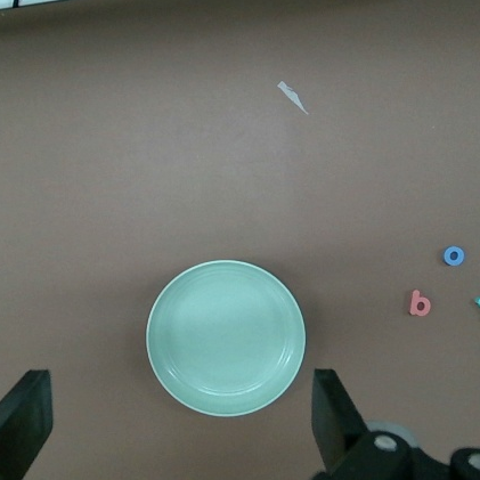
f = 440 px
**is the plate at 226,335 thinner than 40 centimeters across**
yes

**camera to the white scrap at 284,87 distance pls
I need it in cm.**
Maybe 56.5 centimeters.

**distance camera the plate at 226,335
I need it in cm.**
I'd say 56.9 centimeters.

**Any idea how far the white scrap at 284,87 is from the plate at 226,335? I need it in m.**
approx 0.328 meters

